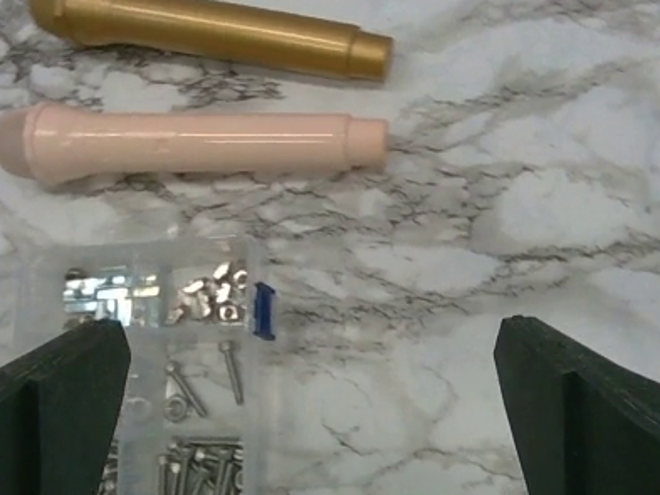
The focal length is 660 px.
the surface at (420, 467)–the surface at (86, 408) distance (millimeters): 233
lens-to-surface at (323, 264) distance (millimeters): 365
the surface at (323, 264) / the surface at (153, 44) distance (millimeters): 175
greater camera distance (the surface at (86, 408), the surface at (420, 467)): surface at (420, 467)
